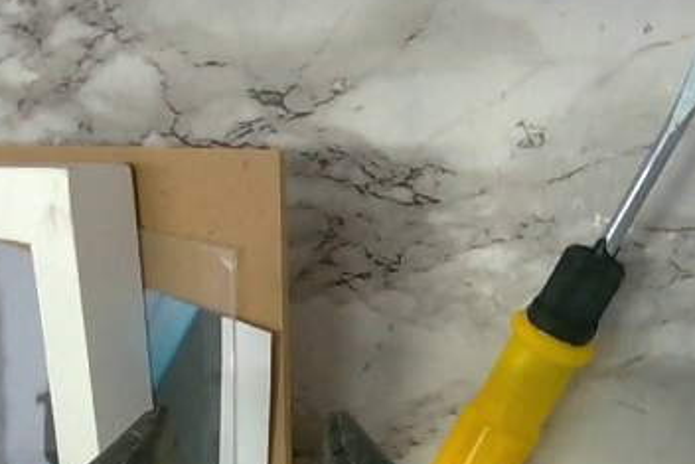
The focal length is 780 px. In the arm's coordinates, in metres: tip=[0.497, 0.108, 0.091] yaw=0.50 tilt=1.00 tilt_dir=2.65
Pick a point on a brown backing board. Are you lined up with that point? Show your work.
Brown backing board: pixel (216, 196)
Going straight down, the gripper lands at: (434, 377)
Error right in the picture ≈ -0.035 m
Error up in the picture ≈ 0.047 m
Picture right, in the arm's axes = (cos(yaw), sin(yaw)) = (cos(0.50), sin(0.50)) = (0.878, 0.479)
Picture up, in the arm's axes = (-sin(yaw), cos(yaw)) = (-0.479, 0.878)
Move = error right × picture right + error up × picture up = -0.035 × (0.878, 0.479) + 0.047 × (-0.479, 0.878) = (-0.053, 0.025) m
Goal = tip + move = (0.497, 0.108) + (-0.053, 0.025) = (0.444, 0.133) m
Length of the move = √((-0.053)² + 0.025²) = 0.059 m
Lined up (within 0.02 m)? 0.059 ≥ 0.02, so no
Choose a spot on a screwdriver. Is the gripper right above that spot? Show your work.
Screwdriver: pixel (488, 449)
Going straight down, the gripper lands at: (434, 377)
Error right in the picture ≈ 0.023 m
Error up in the picture ≈ -0.012 m
Picture right, in the arm's axes = (cos(yaw), sin(yaw)) = (cos(0.50), sin(0.50)) = (0.878, 0.479)
Picture up, in the arm's axes = (-sin(yaw), cos(yaw)) = (-0.479, 0.878)
Move = error right × picture right + error up × picture up = 0.023 × (0.878, 0.479) + (-0.012) × (-0.479, 0.878) = (0.026, 0.000) m
Goal = tip + move = (0.497, 0.108) + (0.026, 0.000) = (0.523, 0.108) m
Length of the move = √(0.026² + 0.000²) = 0.026 m
Lined up (within 0.02 m)? 0.026 ≥ 0.02, so no
